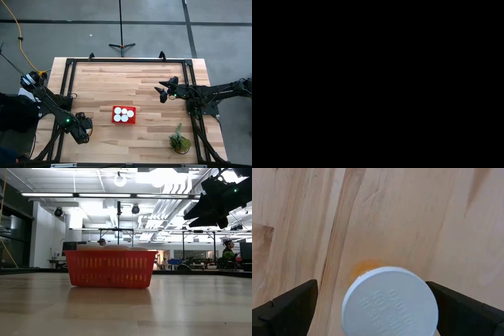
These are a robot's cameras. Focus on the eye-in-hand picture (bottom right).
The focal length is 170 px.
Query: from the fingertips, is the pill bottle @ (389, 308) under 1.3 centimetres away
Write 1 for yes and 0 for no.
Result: 0
